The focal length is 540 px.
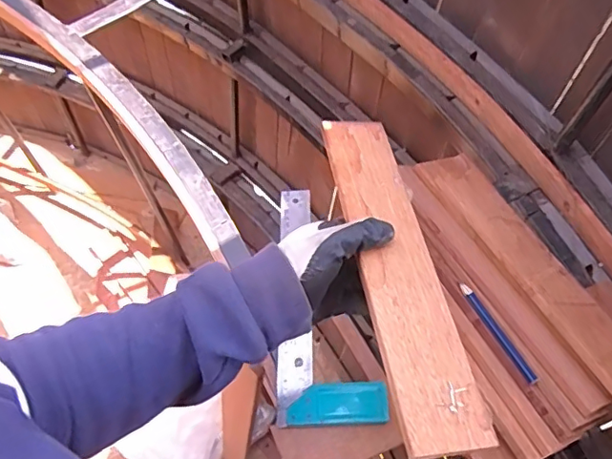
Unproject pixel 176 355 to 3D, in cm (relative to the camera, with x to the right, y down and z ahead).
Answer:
(-9.9, 9.7, 41.3)

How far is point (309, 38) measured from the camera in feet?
3.337

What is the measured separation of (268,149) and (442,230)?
0.783 meters

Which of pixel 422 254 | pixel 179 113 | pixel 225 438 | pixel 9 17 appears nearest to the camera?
pixel 422 254

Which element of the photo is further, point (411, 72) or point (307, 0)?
point (307, 0)

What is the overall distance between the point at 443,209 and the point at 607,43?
0.255 m

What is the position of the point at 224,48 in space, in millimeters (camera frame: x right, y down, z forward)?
(-169, -379, 1145)

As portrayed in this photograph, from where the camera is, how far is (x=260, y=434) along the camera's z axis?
1245mm

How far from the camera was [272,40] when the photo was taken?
111.1 centimetres

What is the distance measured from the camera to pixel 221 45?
1160 millimetres

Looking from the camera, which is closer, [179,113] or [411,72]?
[411,72]

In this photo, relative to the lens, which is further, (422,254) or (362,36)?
(362,36)

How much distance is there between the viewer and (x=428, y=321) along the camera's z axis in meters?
0.420

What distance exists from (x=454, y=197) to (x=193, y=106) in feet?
3.096

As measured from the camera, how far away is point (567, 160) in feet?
2.103

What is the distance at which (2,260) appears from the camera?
1543 millimetres

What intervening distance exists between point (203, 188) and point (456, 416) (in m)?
0.430

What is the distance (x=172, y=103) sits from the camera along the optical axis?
1411 millimetres

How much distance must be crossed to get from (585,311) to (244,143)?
3.142ft

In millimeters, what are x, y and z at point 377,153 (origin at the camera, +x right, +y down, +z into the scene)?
(71, -76, 533)

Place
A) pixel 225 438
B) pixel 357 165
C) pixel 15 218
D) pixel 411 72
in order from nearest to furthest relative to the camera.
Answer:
pixel 357 165, pixel 411 72, pixel 225 438, pixel 15 218

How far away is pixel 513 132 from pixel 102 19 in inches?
25.16

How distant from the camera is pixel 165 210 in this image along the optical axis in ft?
5.295
